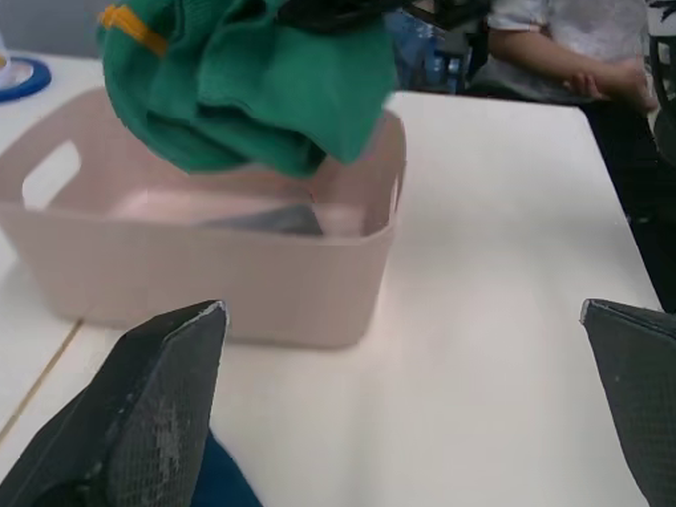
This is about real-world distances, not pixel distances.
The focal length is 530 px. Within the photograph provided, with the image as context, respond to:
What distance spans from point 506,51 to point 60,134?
825mm

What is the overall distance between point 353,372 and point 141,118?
179 mm

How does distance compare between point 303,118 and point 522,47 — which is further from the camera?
point 522,47

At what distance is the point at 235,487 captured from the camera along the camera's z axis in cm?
24.9

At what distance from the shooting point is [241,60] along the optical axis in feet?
0.646

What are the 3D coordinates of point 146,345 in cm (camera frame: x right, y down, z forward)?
(-2.6, 1.3, 7.2)

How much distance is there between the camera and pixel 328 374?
1.004ft

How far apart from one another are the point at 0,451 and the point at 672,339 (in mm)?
305

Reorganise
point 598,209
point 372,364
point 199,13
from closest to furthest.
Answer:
point 199,13
point 372,364
point 598,209

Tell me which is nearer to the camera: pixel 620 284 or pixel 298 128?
pixel 298 128

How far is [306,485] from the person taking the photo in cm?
25.5

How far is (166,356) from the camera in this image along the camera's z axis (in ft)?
0.233

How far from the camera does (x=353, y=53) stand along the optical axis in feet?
0.683

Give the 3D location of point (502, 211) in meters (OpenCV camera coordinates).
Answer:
(0.138, -0.035, 0.434)

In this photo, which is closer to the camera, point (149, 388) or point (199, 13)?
point (149, 388)

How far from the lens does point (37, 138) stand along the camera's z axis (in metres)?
0.314

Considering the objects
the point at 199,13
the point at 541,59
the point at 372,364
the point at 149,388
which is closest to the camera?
the point at 149,388

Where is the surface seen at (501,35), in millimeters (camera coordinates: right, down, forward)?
(294, -393, 933)

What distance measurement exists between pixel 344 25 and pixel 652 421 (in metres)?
0.175

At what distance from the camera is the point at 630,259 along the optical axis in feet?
1.278

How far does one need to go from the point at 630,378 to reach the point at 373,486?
20.0cm

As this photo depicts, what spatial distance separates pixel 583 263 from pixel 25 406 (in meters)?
0.376

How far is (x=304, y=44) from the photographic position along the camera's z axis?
0.200 m
